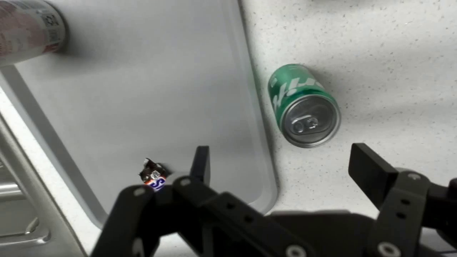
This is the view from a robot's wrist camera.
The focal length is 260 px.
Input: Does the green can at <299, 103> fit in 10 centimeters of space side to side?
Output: yes
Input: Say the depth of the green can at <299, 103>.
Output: 220 millimeters
